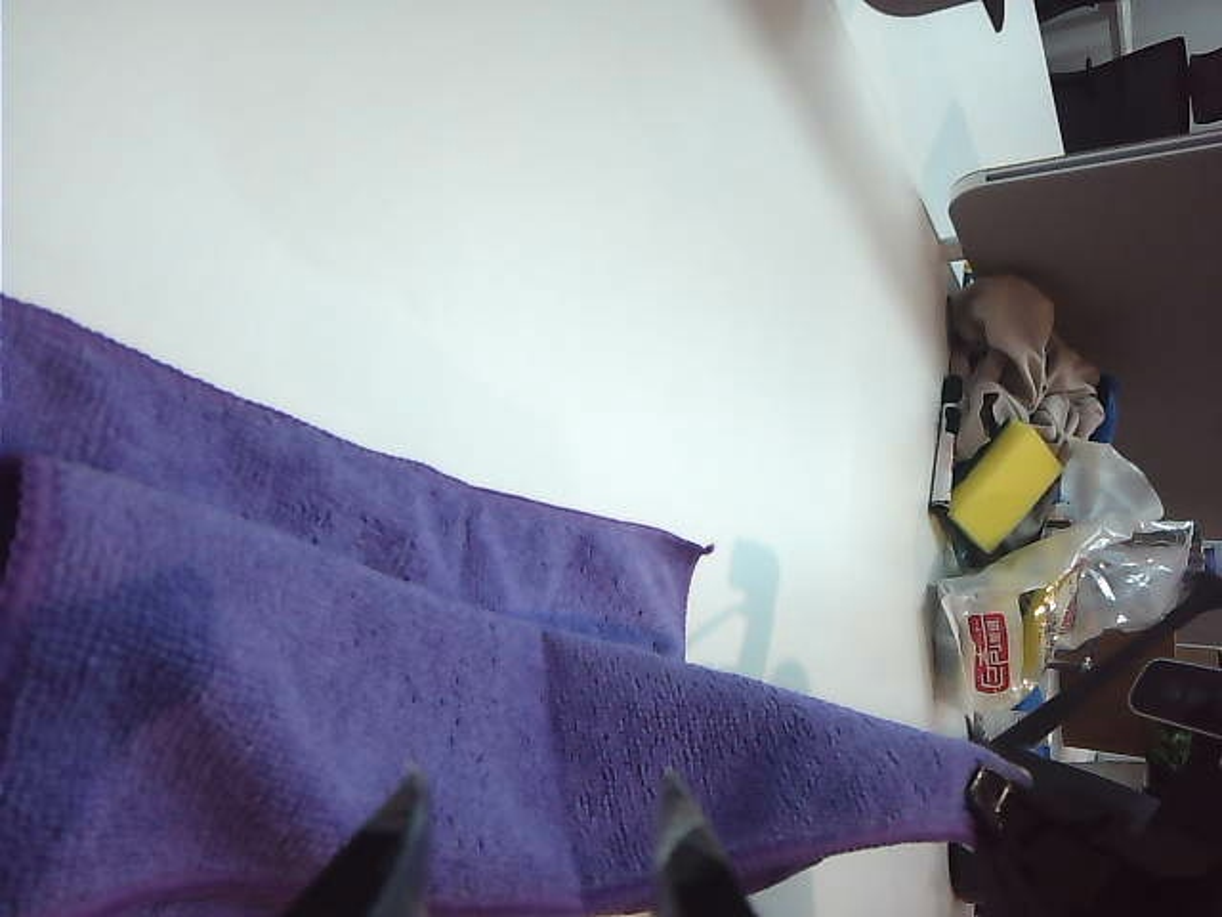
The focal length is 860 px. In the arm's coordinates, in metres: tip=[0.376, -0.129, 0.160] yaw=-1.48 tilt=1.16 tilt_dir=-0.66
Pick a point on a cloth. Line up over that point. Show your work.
Cloth: at (86, 400)
Spot straight below the gripper: (58, 742)
Gap right in the image ≈ -0.001 m
Gap up in the image ≈ 0.062 m
Image right, in the arm's axes = (cos(yaw), sin(yaw)) = (cos(-1.48), sin(-1.48)) = (0.091, -0.996)
Image up, in the arm's axes = (-sin(yaw), cos(yaw)) = (0.996, 0.091)
Move = gap right × image right + gap up × image up = -0.001 × (0.091, -0.996) + 0.062 × (0.996, 0.091) = (0.062, 0.007) m
Target = tip + move = (0.376, -0.129) + (0.062, 0.007) = (0.438, -0.122) m
Distance to move = √(0.062² + 0.007²) = 0.062 m
Lined up already (within 0.02 m)? 0.062 ≥ 0.02, so no
